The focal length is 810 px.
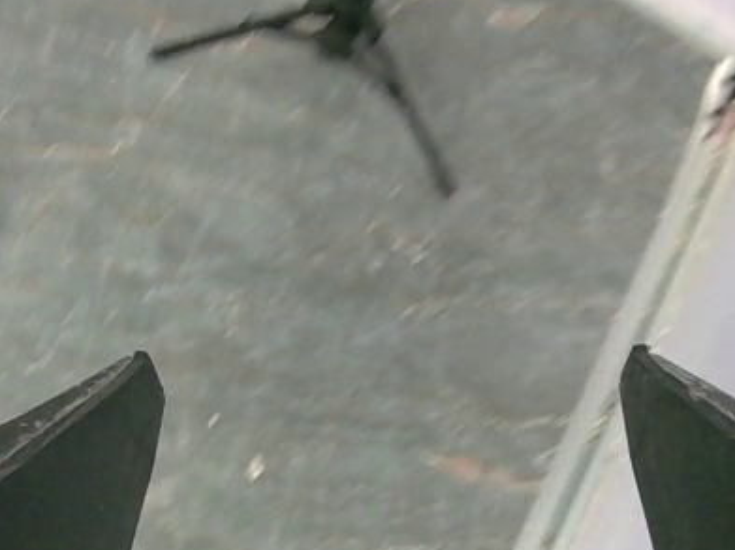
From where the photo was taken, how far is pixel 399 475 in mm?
449

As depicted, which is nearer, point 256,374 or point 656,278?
point 256,374

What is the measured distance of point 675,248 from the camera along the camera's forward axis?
20.12 inches

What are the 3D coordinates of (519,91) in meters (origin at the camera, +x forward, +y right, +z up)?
(0.509, 0.096, 0.116)

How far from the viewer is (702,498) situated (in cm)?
10.8

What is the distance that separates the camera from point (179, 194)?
0.46 m

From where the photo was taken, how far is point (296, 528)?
17.12 inches

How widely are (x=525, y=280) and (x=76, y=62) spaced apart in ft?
0.94

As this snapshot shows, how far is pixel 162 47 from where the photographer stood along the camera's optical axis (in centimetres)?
47.6

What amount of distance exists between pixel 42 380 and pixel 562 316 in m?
0.29

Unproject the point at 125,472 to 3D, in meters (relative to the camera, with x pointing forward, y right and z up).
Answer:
(0.129, -0.038, -0.031)

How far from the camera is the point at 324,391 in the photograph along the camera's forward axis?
1.481ft

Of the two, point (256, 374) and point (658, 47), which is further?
point (658, 47)

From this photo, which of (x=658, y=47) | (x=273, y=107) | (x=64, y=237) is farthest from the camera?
(x=658, y=47)

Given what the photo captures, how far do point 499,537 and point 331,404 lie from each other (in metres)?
0.12

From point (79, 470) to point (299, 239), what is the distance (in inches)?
14.06

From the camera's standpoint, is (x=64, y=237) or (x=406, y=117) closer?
(x=64, y=237)

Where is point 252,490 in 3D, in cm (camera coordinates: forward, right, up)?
(43.5, -6.1, -11.5)

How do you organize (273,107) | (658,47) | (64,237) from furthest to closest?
(658,47) → (273,107) → (64,237)

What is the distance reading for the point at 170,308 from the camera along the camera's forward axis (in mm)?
447

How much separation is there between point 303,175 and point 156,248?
0.303ft

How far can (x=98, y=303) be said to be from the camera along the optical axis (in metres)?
0.44

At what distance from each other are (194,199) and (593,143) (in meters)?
0.25
